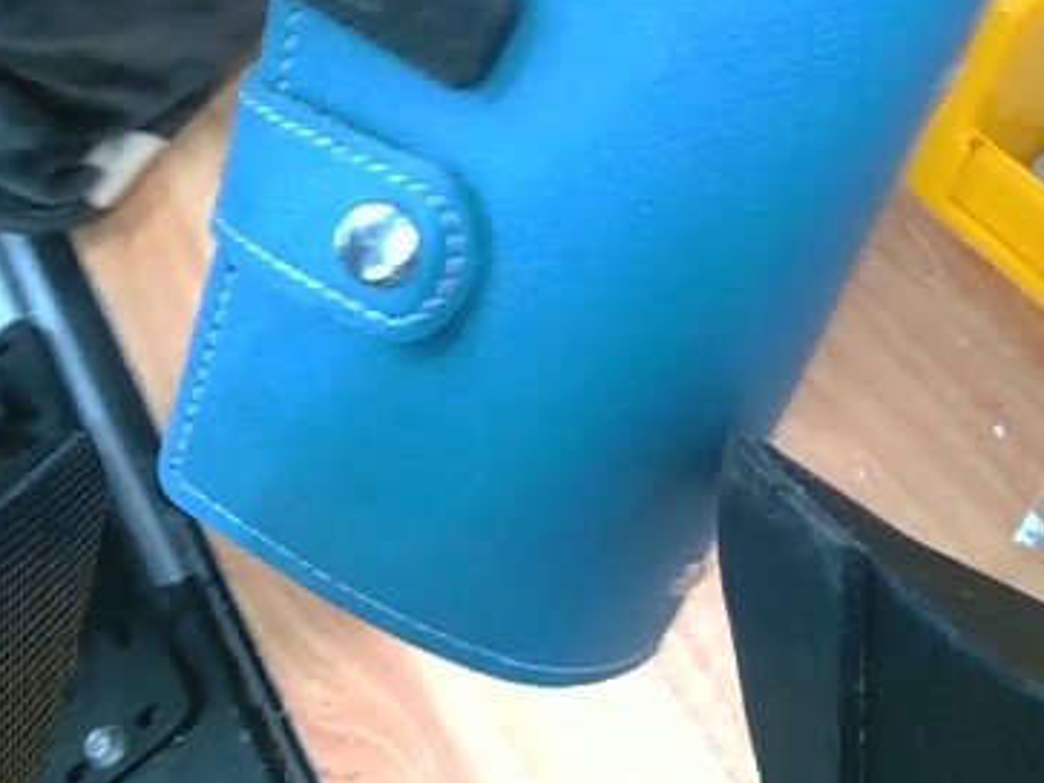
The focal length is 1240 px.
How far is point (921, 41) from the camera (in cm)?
12.4
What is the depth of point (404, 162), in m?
0.140
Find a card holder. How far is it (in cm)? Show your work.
Location: (542, 254)
Edge pixels: (257, 68), (815, 342)
Span in the image = √((815 − 257)² + (342 − 68)²) = 622 px
Physical span ≈ 7.4 cm
Distance from the camera = focal length × physical span ÷ span in the image = 1240 × 7.4 ÷ 622 = 14.8 cm
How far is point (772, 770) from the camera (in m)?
0.123
